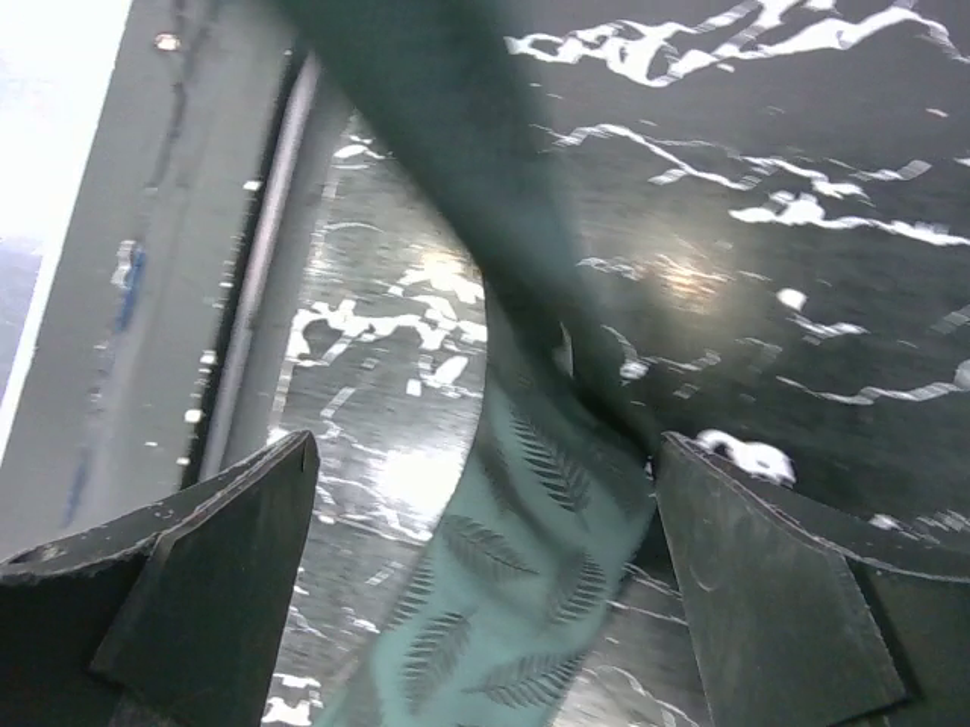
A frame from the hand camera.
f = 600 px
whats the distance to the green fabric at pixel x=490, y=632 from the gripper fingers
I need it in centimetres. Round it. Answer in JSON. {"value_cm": 10}
